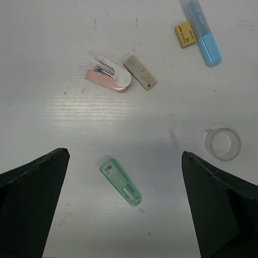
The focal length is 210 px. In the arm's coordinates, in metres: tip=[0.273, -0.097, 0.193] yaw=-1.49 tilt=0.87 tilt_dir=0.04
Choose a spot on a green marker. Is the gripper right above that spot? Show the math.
Green marker: at (120, 182)
Spot straight below the gripper: (122, 140)
Gap right in the image ≈ -0.003 m
Gap up in the image ≈ -0.063 m
Image right, in the arm's axes = (cos(yaw), sin(yaw)) = (cos(-1.49), sin(-1.49)) = (0.081, -0.997)
Image up, in the arm's axes = (-sin(yaw), cos(yaw)) = (0.997, 0.081)
Move = gap right · image right + gap up · image up = -0.003 · (0.081, -0.997) + (-0.063) · (0.997, 0.081) = (-0.063, -0.002) m
New position = tip + move = (0.273, -0.097) + (-0.063, -0.002) = (0.210, -0.099) m
Distance to move = √((-0.063)² + (-0.002)²) = 0.063 m
Lined up (within 0.02 m)? 0.063 ≥ 0.02, so no
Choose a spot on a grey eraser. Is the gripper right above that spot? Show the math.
Grey eraser: at (140, 79)
Spot straight below the gripper: (122, 140)
Gap right in the image ≈ 0.026 m
Gap up in the image ≈ 0.092 m
Image right, in the arm's axes = (cos(yaw), sin(yaw)) = (cos(-1.49), sin(-1.49)) = (0.081, -0.997)
Image up, in the arm's axes = (-sin(yaw), cos(yaw)) = (0.997, 0.081)
Move = gap right · image right + gap up · image up = 0.026 · (0.081, -0.997) + 0.092 · (0.997, 0.081) = (0.094, -0.018) m
New position = tip + move = (0.273, -0.097) + (0.094, -0.018) = (0.367, -0.115) m
Distance to move = √(0.094² + (-0.018)²) = 0.096 m
Lined up (within 0.02 m)? 0.096 ≥ 0.02, so no
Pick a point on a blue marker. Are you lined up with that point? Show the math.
Blue marker: at (202, 34)
Spot straight below the gripper: (122, 140)
Gap right in the image ≈ 0.117 m
Gap up in the image ≈ 0.160 m
Image right, in the arm's axes = (cos(yaw), sin(yaw)) = (cos(-1.49), sin(-1.49)) = (0.081, -0.997)
Image up, in the arm's axes = (-sin(yaw), cos(yaw)) = (0.997, 0.081)
Move = gap right · image right + gap up · image up = 0.117 · (0.081, -0.997) + 0.160 · (0.997, 0.081) = (0.169, -0.104) m
New position = tip + move = (0.273, -0.097) + (0.169, -0.104) = (0.442, -0.201) m
Distance to move = √(0.169² + (-0.104)²) = 0.198 m
Lined up (within 0.02 m)? 0.198 ≥ 0.02, so no
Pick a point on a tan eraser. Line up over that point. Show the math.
Tan eraser: at (185, 35)
Spot straight below the gripper: (122, 140)
Gap right in the image ≈ 0.093 m
Gap up in the image ≈ 0.158 m
Image right, in the arm's axes = (cos(yaw), sin(yaw)) = (cos(-1.49), sin(-1.49)) = (0.081, -0.997)
Image up, in the arm's axes = (-sin(yaw), cos(yaw)) = (0.997, 0.081)
Move = gap right · image right + gap up · image up = 0.093 · (0.081, -0.997) + 0.158 · (0.997, 0.081) = (0.165, -0.080) m
New position = tip + move = (0.273, -0.097) + (0.165, -0.080) = (0.438, -0.177) m
Distance to move = √(0.165² + (-0.080)²) = 0.183 m
Already lined up (within 0.02 m)? 0.183 ≥ 0.02, so no
